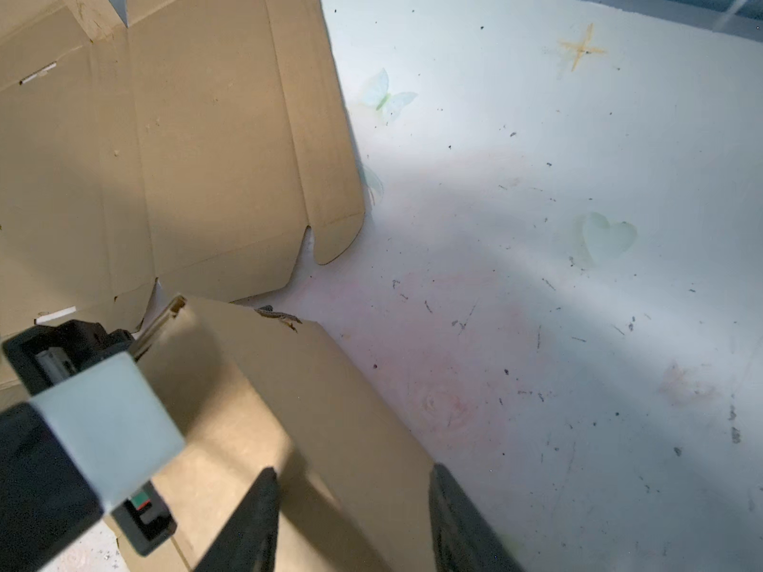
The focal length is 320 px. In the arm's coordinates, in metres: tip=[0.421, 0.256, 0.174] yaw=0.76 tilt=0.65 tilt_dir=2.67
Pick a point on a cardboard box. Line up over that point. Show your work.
Cardboard box: at (350, 501)
Going straight down, the gripper lands at: (349, 481)
Error right in the picture ≈ 0.000 m
Error up in the picture ≈ -0.006 m
Picture right, in the arm's axes = (cos(yaw), sin(yaw)) = (cos(0.76), sin(0.76)) = (0.725, 0.689)
Picture up, in the arm's axes = (-sin(yaw), cos(yaw)) = (-0.689, 0.725)
Move = error right · picture right + error up · picture up = 0.000 · (0.725, 0.689) + (-0.006) · (-0.689, 0.725) = (0.004, -0.004) m
Target = tip + move = (0.421, 0.256) + (0.004, -0.004) = (0.425, 0.252) m
Distance to move = √(0.004² + (-0.004)²) = 0.006 m
Lined up already (within 0.02 m)? 0.006 < 0.02, so yes
